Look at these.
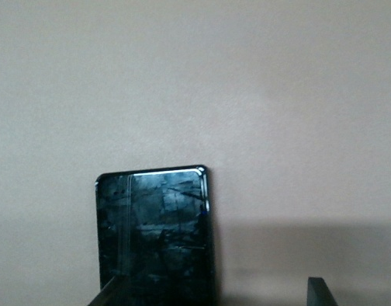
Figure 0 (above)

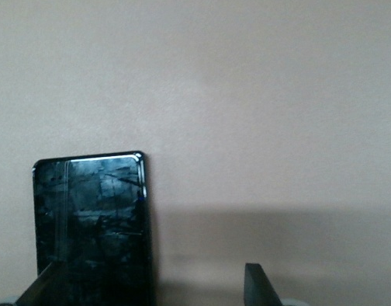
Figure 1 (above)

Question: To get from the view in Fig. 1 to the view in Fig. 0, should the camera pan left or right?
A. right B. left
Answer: B.

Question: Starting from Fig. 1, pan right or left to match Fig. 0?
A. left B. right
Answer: A.

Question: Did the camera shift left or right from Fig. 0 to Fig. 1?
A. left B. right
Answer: B.

